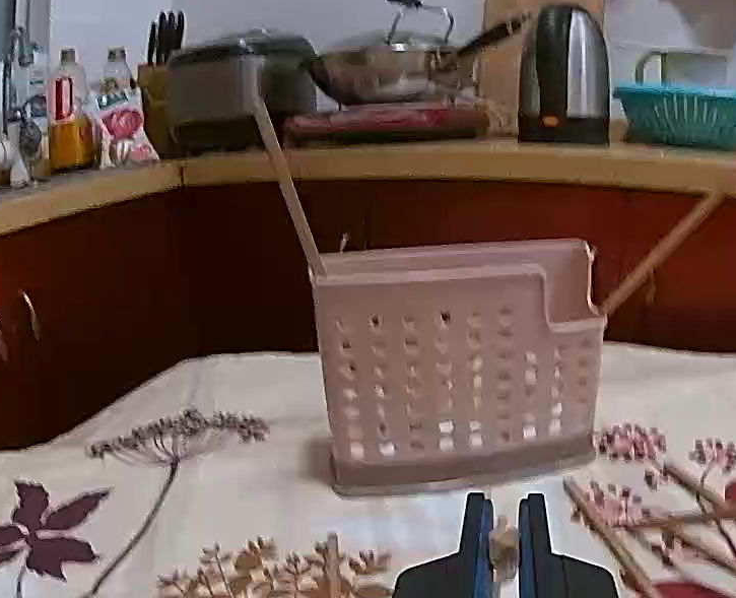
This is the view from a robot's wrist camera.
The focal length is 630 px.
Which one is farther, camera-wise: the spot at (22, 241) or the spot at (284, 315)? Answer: the spot at (284, 315)
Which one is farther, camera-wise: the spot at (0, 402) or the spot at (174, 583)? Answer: the spot at (0, 402)
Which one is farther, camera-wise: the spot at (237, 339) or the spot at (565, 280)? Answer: the spot at (237, 339)
